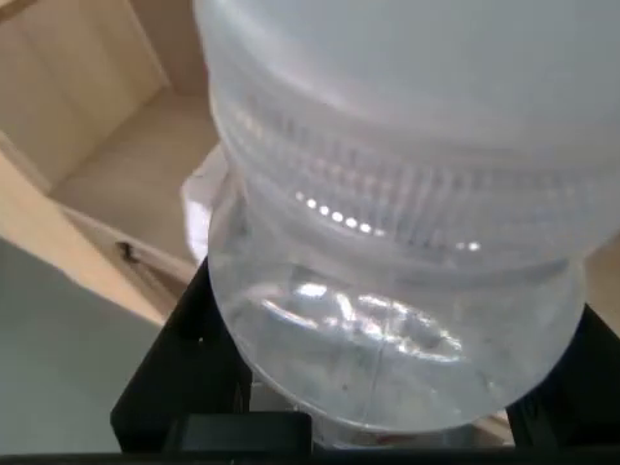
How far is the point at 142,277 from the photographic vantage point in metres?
1.01

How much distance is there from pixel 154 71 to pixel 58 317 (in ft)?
3.36

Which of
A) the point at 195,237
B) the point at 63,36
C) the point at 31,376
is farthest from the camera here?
the point at 31,376

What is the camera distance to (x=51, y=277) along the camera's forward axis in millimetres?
1562

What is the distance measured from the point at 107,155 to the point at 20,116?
15.2 centimetres

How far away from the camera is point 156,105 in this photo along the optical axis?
86.6cm

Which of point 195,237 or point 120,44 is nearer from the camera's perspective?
point 195,237

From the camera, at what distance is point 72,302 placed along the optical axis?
148.0cm

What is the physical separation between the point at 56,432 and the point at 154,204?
0.95 meters

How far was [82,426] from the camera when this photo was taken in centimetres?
123.1

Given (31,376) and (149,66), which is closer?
(149,66)

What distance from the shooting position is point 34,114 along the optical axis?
69.3cm

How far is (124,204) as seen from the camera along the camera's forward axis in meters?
0.72

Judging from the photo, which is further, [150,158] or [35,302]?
[35,302]

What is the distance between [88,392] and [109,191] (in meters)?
0.84

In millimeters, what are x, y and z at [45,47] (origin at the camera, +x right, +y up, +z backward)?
(-416, 293, -668)

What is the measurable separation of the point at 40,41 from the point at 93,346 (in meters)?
1.01

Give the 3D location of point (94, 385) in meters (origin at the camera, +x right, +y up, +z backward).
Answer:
(-0.656, -0.468, -1.296)

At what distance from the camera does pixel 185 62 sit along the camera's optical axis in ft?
2.91

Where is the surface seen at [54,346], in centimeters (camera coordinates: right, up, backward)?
(-83.7, -37.6, -139.7)

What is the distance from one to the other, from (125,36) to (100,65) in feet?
0.24

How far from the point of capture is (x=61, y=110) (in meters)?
0.73

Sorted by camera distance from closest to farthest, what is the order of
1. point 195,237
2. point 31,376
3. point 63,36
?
point 195,237
point 63,36
point 31,376
